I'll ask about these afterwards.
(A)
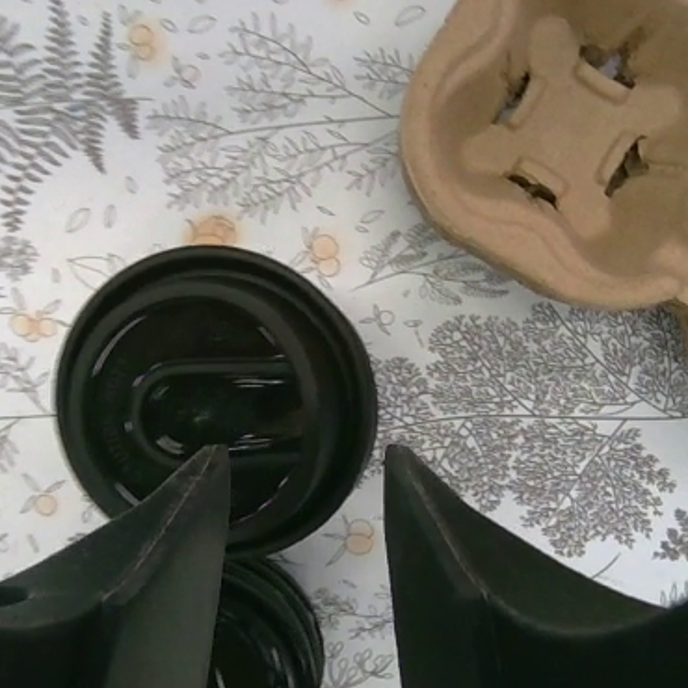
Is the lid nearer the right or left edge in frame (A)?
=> Left.
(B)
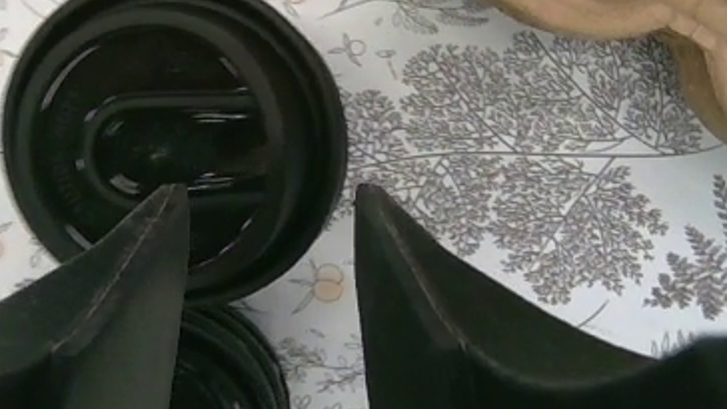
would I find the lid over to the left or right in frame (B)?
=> Left.
